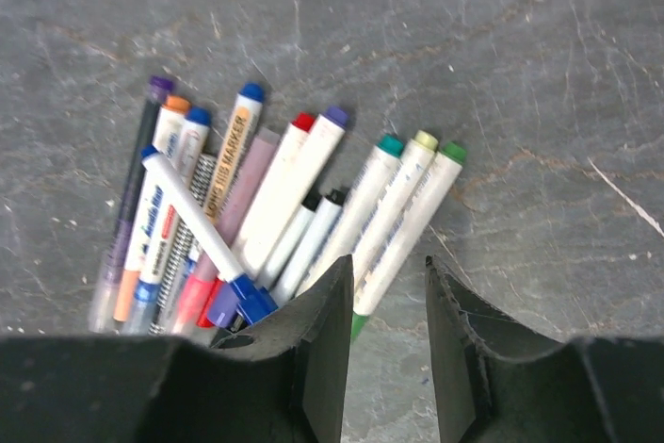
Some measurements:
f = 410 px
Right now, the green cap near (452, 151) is 6.7 cm from the gripper tips.
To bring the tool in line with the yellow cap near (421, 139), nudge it right.
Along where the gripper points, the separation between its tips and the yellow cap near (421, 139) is 6.4 cm.
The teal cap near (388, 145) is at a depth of 18.7 cm.
